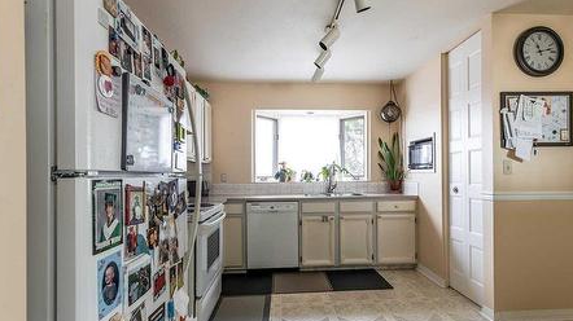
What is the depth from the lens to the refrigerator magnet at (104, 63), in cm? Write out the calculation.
Edge pixels: (103, 51), (103, 75)
True span parallel to the image plane ≈ 6.1 cm
Span in the image = 75 - 51 = 24 px
Focal length ≈ 310 px
Distance = focal length × true span / span in the image = 310 × 6.1 / 24 = 78.8 cm
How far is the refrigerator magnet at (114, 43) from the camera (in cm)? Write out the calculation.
Edge pixels: (113, 28), (114, 57)
True span parallel to the image plane ≈ 7.6 cm
Span in the image = √((114 - 113)² + (57 - 28)²) = 29 px
Distance = focal length × true span / span in the image = 310 × 7.6 / 29 = 81.2 cm
